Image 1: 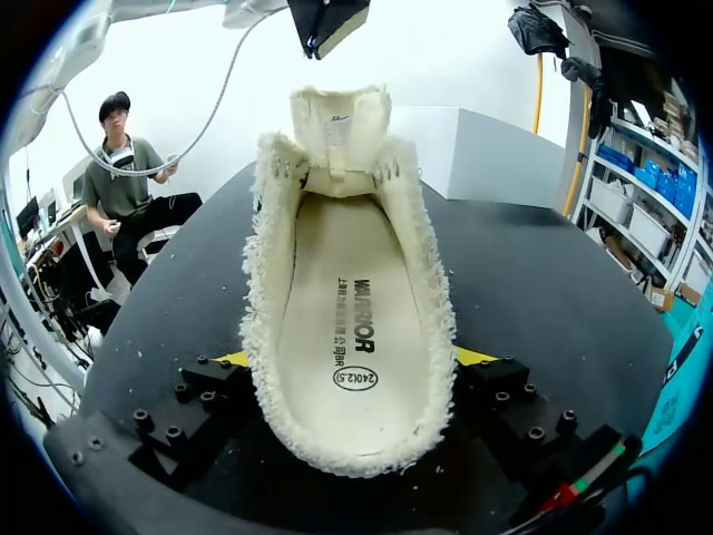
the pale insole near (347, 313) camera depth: 11 centimeters
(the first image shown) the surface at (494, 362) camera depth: 7 centimeters
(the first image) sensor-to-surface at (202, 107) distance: 94 centimeters
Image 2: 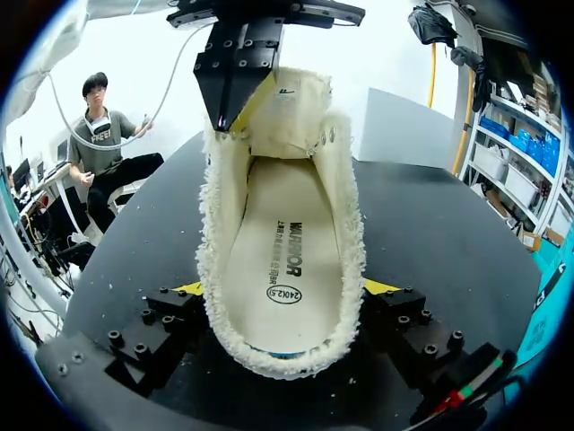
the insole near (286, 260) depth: 11 centimeters
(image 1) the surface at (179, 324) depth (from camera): 13 centimeters
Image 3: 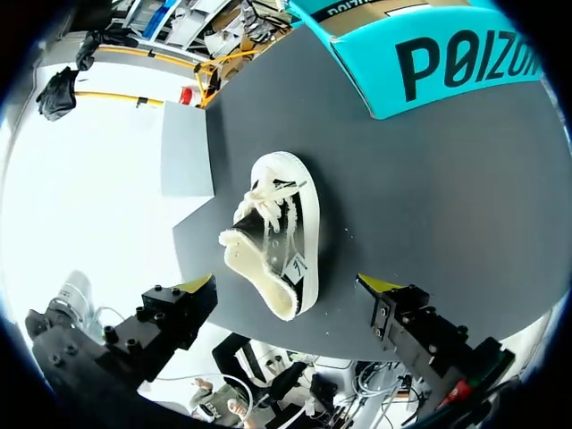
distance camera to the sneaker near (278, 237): 23 centimeters
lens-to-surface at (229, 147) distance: 40 centimeters
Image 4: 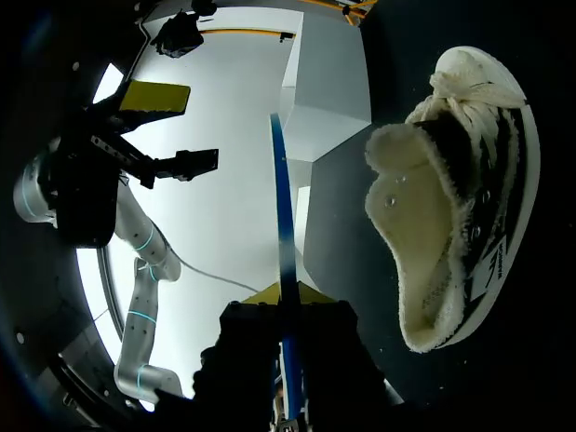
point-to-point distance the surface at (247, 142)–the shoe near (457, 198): 146 centimeters
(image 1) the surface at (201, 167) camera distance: 119 centimeters
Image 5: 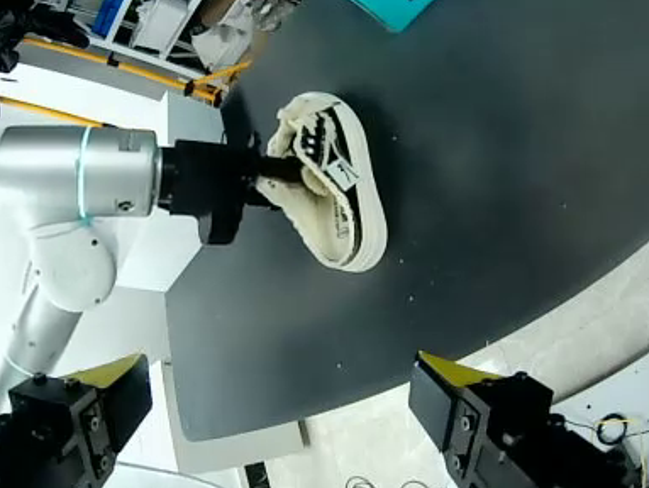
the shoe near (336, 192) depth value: 37 centimeters
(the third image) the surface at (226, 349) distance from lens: 119 centimeters
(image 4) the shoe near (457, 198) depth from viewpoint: 5 centimeters
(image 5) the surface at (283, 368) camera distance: 48 centimeters
